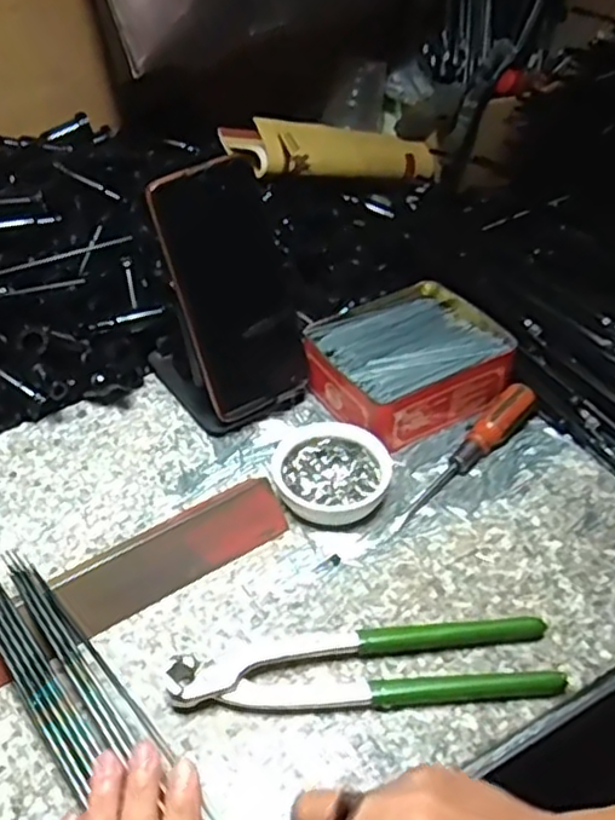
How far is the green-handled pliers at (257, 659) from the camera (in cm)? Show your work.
Edge pixels: (169, 703), (563, 673)
Real size across the view ~ 20.5 cm
Size in the image = sqrt((563 - 169)**2 + (703 - 673)**2) = 395 px
Focal length ~ 770 px
Depth = focal length * real size / size in the image = 770 * 20.5 / 395 = 40.0 cm
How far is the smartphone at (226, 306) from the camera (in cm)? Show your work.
Edge pixels: (197, 164), (264, 409)
Real size across the view ~ 17.2 cm
Size in the image = sqrt((264 - 197)**2 + (409 - 164)**2) = 254 px
Depth = focal length * real size / size in the image = 770 * 17.2 / 254 = 52.1 cm
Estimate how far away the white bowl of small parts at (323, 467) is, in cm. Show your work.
Edge pixels: (268, 473), (393, 473)
Real size across the view ~ 8.0 cm
Size in the image = 393 - 268 = 125 px
Depth = focal length * real size / size in the image = 770 * 8.0 / 125 = 49.3 cm
